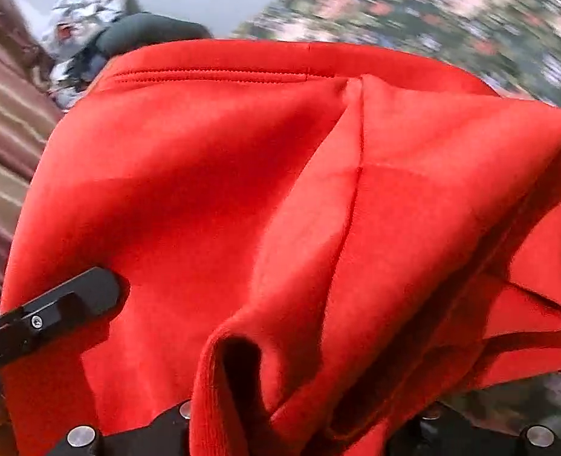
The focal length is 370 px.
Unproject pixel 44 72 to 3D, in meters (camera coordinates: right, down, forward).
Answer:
(-1.295, -0.857, 1.610)

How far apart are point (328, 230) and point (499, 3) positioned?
40.9cm

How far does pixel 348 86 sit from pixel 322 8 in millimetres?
462

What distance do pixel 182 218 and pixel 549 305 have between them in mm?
127

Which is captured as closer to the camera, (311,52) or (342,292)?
(342,292)

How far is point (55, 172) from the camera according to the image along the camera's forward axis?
5.59 inches

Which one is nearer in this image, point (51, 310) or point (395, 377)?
point (395, 377)

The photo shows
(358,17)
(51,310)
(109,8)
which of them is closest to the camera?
(51,310)

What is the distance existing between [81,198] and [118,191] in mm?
18

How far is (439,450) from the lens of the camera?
0.064 m

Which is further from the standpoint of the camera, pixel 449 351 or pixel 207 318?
pixel 207 318

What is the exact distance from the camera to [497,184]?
8.4 cm

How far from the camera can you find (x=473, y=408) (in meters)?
0.160

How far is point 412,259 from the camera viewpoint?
0.079 meters

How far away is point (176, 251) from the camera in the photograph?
0.134 meters

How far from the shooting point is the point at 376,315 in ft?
0.252

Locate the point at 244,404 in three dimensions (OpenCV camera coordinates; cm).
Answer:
(-0.8, 3.8, 7.5)

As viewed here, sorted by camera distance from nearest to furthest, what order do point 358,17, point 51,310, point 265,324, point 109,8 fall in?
point 265,324, point 51,310, point 358,17, point 109,8

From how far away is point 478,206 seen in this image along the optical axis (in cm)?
8.2

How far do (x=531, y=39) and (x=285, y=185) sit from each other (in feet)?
1.034

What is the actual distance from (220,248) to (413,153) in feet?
0.238

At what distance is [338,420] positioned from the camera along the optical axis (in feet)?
0.254

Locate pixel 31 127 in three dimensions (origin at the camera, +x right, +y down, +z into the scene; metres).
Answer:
(-1.340, -0.553, 1.621)
